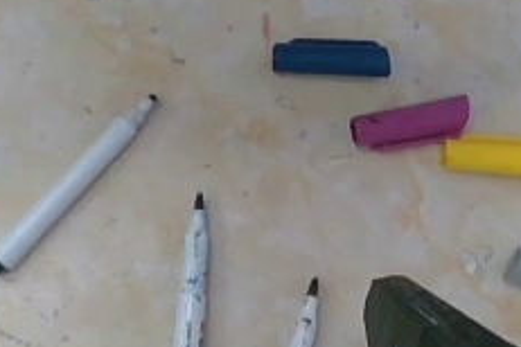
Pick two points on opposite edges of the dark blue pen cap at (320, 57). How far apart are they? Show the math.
Real span ≈ 4.1 cm
Endpoints: (274, 57), (389, 57)
Span in pixels = 389 − 274 = 115 px
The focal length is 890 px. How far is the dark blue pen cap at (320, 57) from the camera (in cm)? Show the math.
Distance = focal length × real span / span in pixels = 890 × 4.1 / 115 = 31.7 cm
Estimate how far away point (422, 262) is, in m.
0.311
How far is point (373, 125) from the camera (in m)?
0.312
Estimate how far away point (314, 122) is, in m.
0.322
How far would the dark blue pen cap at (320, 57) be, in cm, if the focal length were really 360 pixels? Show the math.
Distance = focal length × real span / span in pixels = 360 × 4.1 / 115 = 12.8 cm
